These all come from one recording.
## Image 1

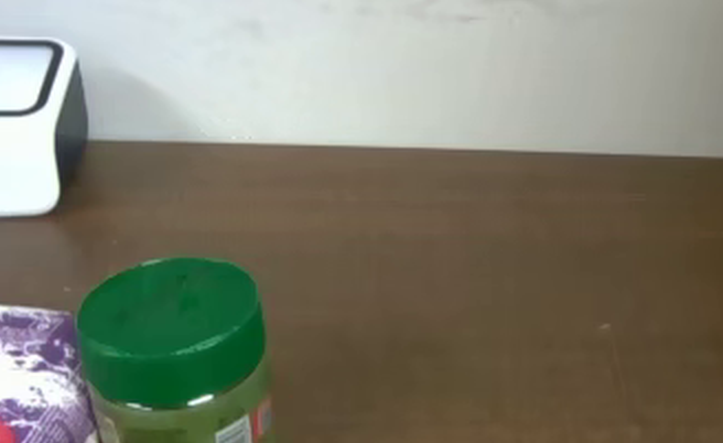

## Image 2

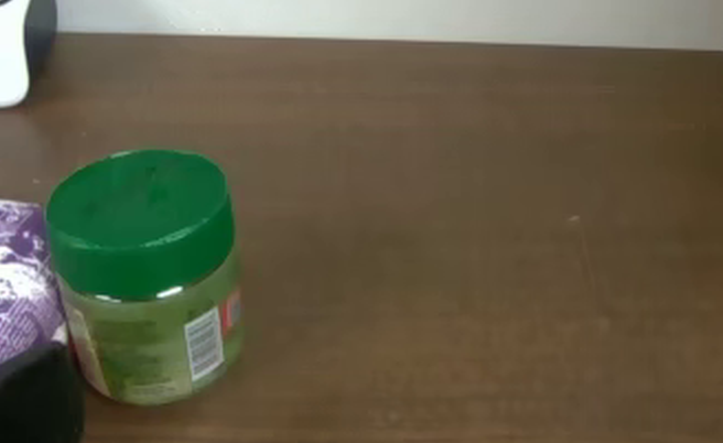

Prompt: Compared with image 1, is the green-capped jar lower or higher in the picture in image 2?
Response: higher

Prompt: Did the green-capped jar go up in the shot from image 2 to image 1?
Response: no

